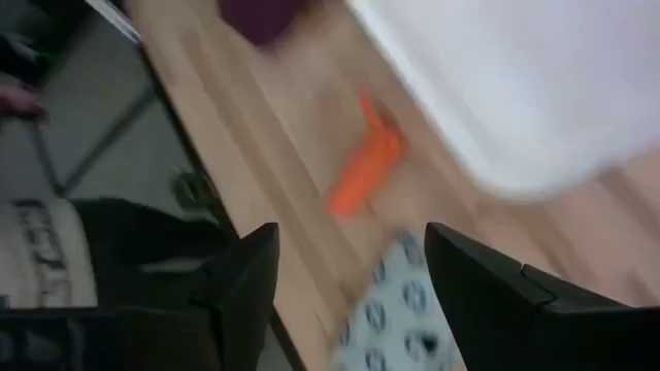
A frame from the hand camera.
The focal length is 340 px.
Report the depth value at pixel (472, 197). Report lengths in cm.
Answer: 34.8
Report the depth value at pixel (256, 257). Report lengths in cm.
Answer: 8.2
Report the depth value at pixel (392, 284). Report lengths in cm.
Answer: 39.7
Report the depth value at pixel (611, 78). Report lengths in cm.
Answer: 29.5
